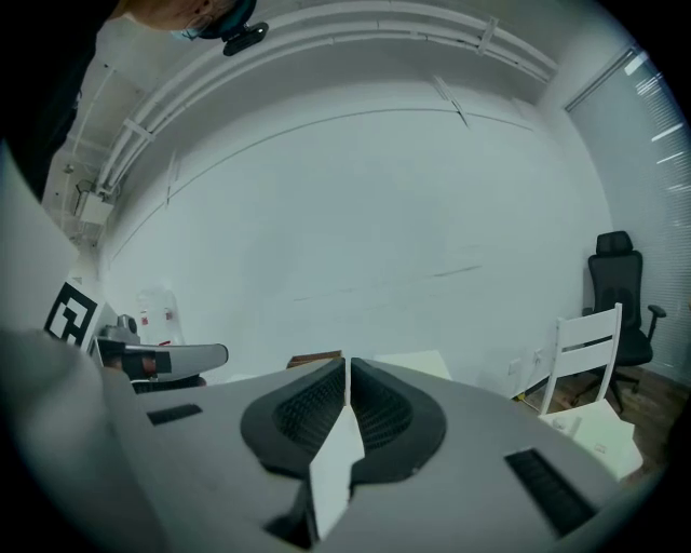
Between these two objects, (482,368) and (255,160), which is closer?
(482,368)

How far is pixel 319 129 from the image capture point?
2.649 ft

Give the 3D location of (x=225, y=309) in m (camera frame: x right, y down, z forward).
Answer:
(-0.770, 0.206, 0.877)

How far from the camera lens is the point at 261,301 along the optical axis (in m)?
0.845

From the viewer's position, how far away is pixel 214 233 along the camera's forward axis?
2.902ft

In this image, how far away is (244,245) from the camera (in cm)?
85.6

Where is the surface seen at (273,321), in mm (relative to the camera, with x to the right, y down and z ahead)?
(-408, 246, 838)

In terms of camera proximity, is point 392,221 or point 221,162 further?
point 221,162

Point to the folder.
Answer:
[416,360]

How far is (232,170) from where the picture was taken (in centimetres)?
87.2

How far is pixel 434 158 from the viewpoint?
2.418 ft

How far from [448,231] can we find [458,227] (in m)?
0.064

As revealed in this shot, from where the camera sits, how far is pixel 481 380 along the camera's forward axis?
70.8 cm

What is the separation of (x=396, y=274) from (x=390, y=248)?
129 mm

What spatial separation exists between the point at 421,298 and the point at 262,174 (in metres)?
1.152

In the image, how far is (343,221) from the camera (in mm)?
794

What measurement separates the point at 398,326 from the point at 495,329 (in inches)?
22.64
